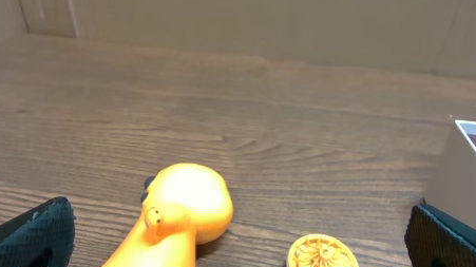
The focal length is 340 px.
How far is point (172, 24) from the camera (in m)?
0.619
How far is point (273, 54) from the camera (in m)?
0.615
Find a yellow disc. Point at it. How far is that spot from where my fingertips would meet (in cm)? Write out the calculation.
Where the fingertips would meet: pixel (239, 215), depth ≈ 9.5 cm
Yellow disc: pixel (320, 260), depth ≈ 24.8 cm
Ahead = object depth − fingertip depth = 24.8 − 9.5 = 15.3 cm
Right of the fingertips ≈ 5.7 cm
Down from the fingertips ≈ 8.7 cm
Total distance = √(ahead² + right² + down²) = √(15.3² + 5.7² + 8.7²) = 18.5 cm
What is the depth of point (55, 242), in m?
0.086
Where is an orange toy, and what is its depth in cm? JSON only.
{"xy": [186, 213], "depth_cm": 23.2}
